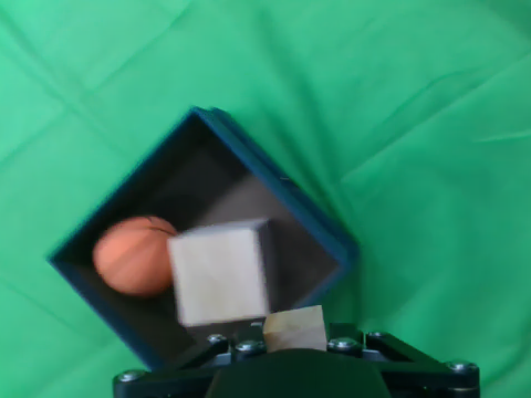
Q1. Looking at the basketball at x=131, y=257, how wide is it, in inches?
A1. About 2.2 inches

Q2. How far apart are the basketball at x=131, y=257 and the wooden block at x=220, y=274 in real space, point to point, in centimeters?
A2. About 6.4 centimeters

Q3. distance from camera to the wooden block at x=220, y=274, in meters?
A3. About 0.333 meters

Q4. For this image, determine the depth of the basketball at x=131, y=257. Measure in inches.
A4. About 13.4 inches

